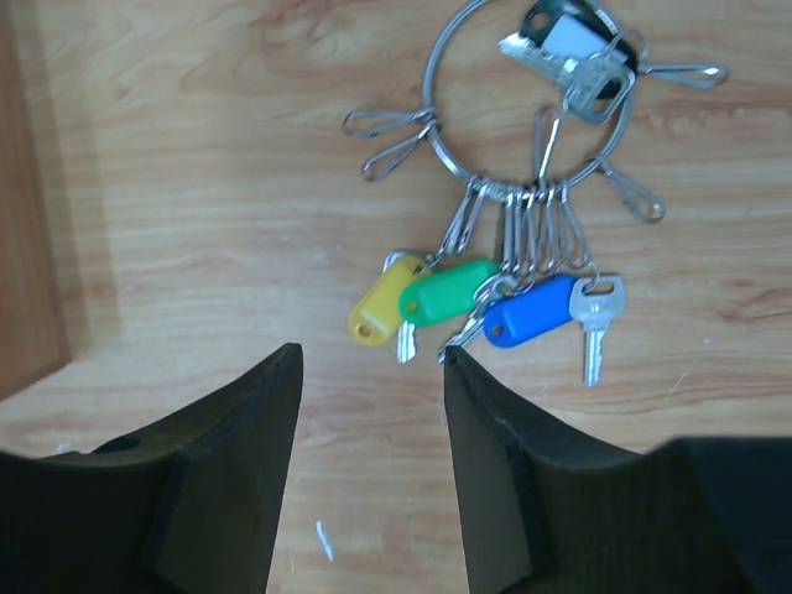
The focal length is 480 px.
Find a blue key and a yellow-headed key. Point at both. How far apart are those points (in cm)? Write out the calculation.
Blue key: pixel (521, 318), depth: about 21.3 cm
Yellow-headed key: pixel (375, 318), depth: about 22.6 cm
Gap across the image: about 6.5 cm
Depth gap = 22.6 - 21.3 = 1.3 cm
Total distance = sqrt(gap across the image^2 + depth gap^2) = sqrt(6.5^2 + 1.3^2) = 6.6 cm
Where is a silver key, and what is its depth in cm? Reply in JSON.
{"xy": [595, 309], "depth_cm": 21.4}
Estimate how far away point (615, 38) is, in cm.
18.0
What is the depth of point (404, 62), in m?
0.199
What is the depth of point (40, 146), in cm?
22.5
